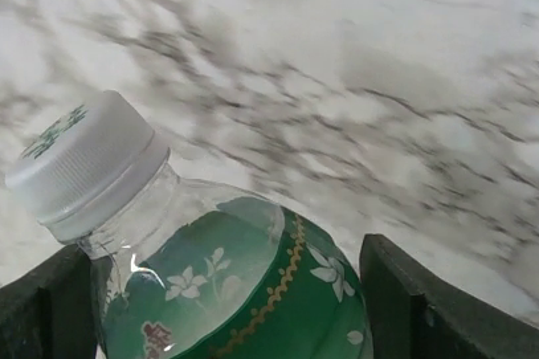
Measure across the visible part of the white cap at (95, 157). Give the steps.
True size: about 2.8 cm
Edge pixels: (35, 218), (139, 114)
Size in pixels = sqrt((139 - 35)^2 + (218 - 114)^2) = 147 px
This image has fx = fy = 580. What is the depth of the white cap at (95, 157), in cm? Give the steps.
Distance = focal length * true size / size in pixels = 580 * 2.8 / 147 = 11.0 cm
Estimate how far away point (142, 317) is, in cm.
11.5
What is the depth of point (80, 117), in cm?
11.0
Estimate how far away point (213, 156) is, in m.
0.309
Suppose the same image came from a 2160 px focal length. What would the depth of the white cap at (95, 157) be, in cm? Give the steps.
Distance = focal length * true size / size in pixels = 2160 * 2.8 / 147 = 41.1 cm
